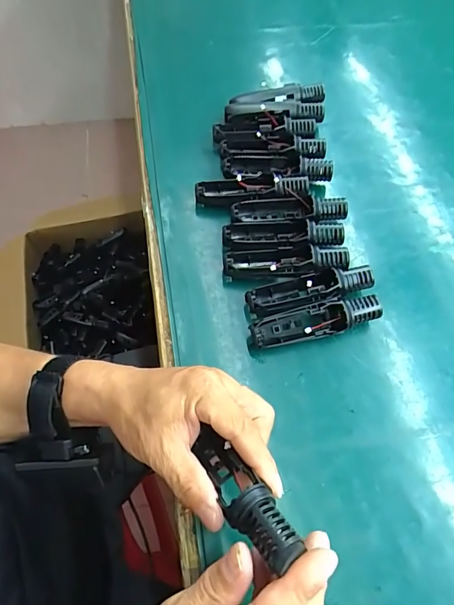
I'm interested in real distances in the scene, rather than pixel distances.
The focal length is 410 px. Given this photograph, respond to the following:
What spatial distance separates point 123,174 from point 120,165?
0.044 meters

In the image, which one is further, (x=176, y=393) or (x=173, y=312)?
(x=173, y=312)

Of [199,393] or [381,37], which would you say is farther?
[381,37]

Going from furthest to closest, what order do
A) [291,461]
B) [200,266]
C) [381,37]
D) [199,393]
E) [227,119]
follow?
[381,37] → [227,119] → [200,266] → [291,461] → [199,393]

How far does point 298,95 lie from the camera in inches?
20.24

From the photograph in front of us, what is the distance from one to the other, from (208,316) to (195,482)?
0.165 m

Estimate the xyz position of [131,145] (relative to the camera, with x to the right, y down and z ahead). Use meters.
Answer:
(-0.394, -0.650, 1.686)

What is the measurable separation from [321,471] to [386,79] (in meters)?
0.548

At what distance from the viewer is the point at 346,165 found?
0.498 m

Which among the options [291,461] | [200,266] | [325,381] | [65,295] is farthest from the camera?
[65,295]

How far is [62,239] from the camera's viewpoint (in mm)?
1051

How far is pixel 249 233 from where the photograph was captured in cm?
43.0

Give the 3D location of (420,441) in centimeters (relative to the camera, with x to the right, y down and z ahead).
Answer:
(16.3, 11.7, 34.2)

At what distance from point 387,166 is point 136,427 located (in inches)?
16.94

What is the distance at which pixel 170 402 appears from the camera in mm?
271

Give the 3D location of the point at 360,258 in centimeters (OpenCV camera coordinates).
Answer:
(14.3, -4.7, 43.3)

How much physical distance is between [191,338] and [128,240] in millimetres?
732

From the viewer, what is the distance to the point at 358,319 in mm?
379

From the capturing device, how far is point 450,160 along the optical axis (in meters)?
0.512

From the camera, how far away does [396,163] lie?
51.0 cm

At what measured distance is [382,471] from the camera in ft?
1.079

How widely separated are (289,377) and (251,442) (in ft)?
0.359

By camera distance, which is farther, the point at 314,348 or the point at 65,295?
the point at 65,295
